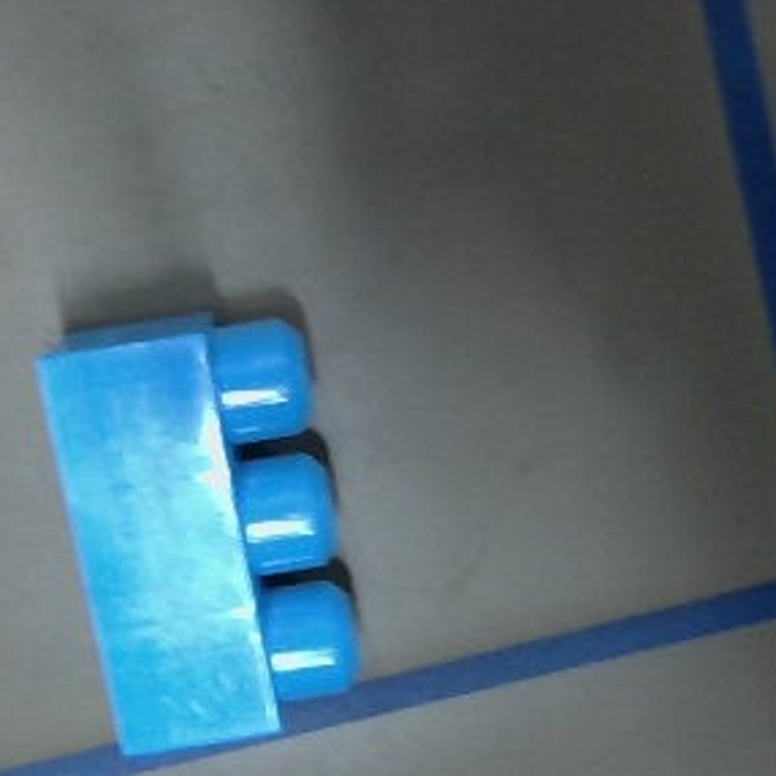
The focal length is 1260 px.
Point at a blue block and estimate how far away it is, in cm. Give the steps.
Location: (183, 522)
Edge pixels: (76, 552), (332, 504)
Apparent size = sqrt((332 - 76)^2 + (552 - 504)^2) = 260 px
Physical size ≈ 5.8 cm
Distance from the camera = focal length * physical size / apparent size = 1260 * 5.8 / 260 = 28.1 cm
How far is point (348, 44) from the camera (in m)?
0.29
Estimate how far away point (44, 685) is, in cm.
32.1
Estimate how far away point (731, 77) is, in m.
0.29
